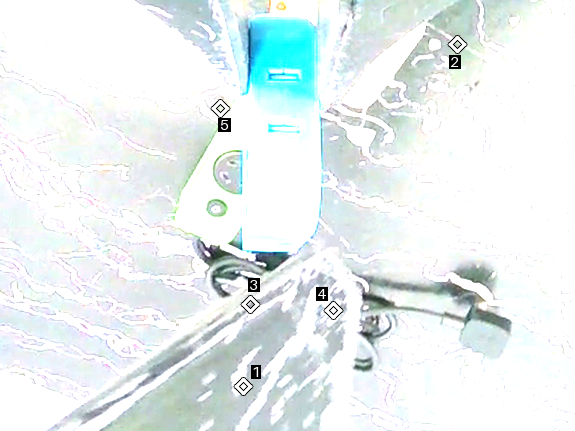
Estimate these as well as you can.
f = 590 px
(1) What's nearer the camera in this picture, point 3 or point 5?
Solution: Point 3
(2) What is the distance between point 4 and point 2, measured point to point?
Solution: 11.8 inches
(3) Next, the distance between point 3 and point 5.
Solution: 12.3 inches
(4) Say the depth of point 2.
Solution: 14.1 inches
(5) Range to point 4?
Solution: 4.1 inches
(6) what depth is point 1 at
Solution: 3.7 inches
